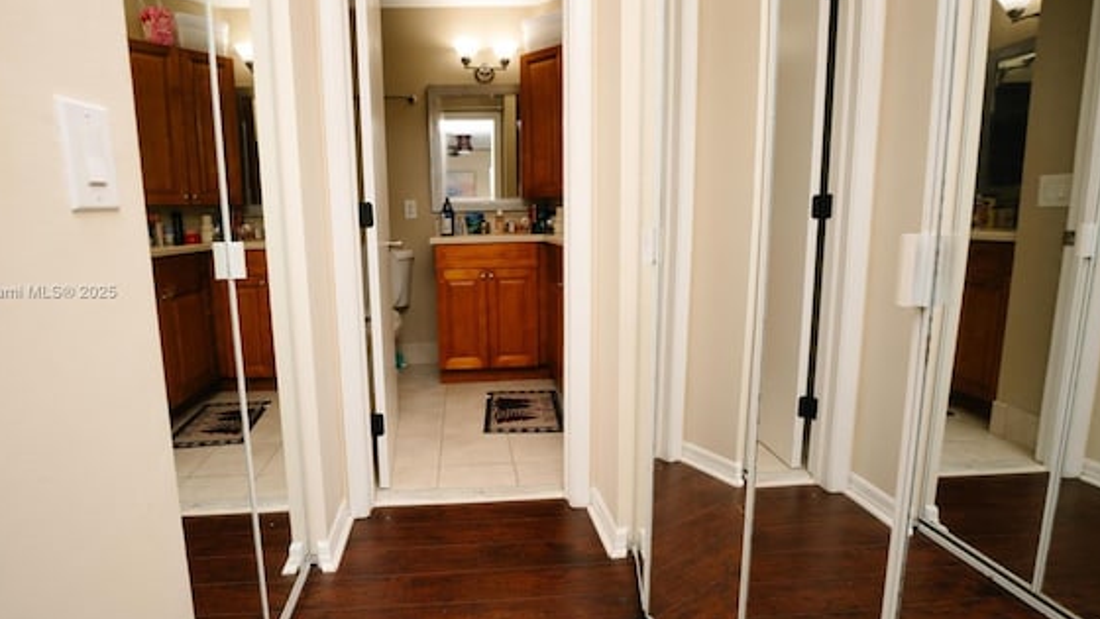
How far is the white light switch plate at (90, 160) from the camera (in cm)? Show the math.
Opposite edges: (80, 100), (95, 211)
Real size ≈ 13.3 cm
Apparent size = √((95 - 80)² + (211 - 100)²) = 112 px
Focal length ≈ 500 px
Distance from the camera = focal length · real size / apparent size = 500 · 13.3 / 112 = 59.4 cm
